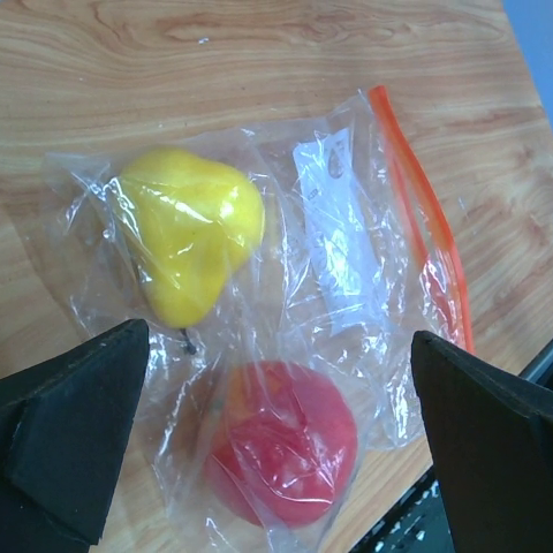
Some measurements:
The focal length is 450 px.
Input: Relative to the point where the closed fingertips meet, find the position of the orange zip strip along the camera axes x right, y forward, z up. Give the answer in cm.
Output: (8.2, 15.4, 10.3)
